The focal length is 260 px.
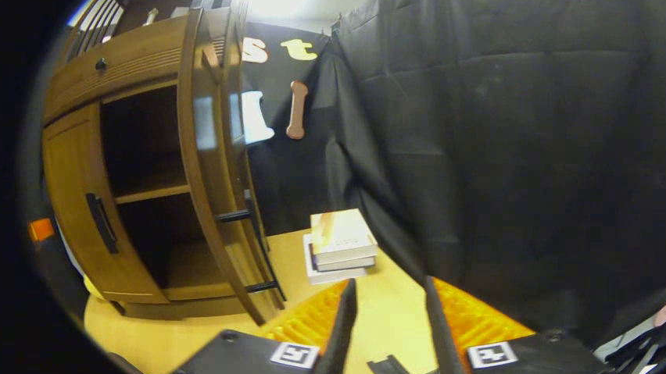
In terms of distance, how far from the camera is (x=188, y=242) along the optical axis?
0.67 meters

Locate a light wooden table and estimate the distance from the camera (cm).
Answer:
(390, 295), 54.4 cm

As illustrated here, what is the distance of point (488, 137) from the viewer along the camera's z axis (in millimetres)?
593

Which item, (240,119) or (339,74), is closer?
(240,119)

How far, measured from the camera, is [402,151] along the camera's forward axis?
2.957 feet

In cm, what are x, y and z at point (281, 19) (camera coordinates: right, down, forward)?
(-40.2, -114.4, 119.8)

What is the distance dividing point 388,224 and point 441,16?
1.03m

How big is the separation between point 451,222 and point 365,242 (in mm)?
368

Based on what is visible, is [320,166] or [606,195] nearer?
[606,195]

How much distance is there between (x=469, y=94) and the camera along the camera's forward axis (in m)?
0.61

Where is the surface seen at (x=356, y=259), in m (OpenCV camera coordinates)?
(0.053, 0.212, 0.616)

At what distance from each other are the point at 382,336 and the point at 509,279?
51.5cm

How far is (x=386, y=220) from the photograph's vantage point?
1155mm

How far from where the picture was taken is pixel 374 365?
34.7 cm

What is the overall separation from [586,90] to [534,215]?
42.3cm

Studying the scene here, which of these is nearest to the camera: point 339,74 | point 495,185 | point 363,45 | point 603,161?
point 603,161

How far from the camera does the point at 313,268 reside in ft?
2.14

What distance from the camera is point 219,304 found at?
0.46m
